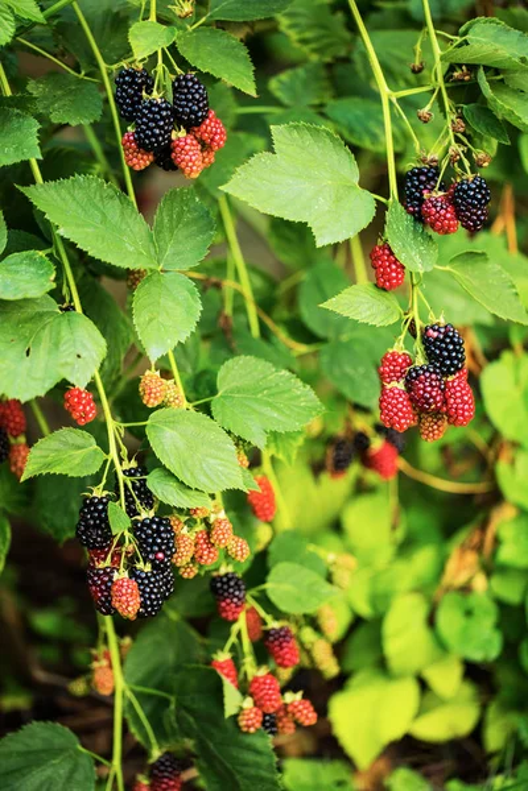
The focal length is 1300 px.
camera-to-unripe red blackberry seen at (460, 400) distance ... 56.6cm.
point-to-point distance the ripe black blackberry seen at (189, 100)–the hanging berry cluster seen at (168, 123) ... 1.4cm.
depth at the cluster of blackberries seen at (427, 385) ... 56.3cm.
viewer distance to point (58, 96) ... 61.8cm.
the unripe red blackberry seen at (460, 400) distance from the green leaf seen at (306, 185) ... 11.5cm.
